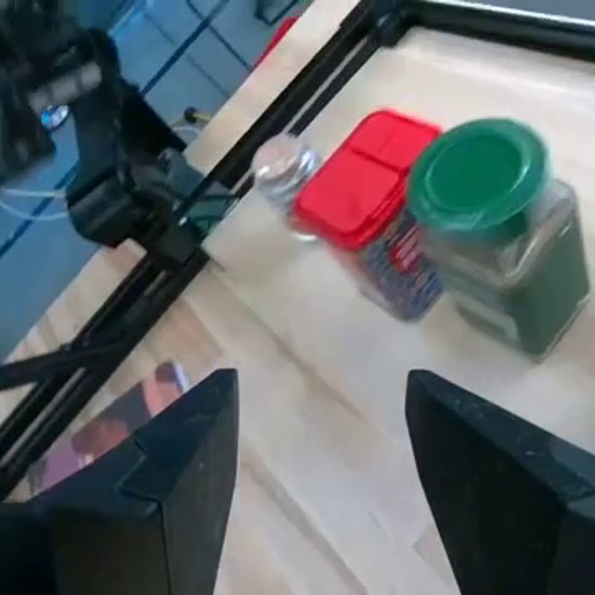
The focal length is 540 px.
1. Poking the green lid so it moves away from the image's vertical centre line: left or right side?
Left.
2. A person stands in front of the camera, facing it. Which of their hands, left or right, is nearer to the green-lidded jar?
Left.
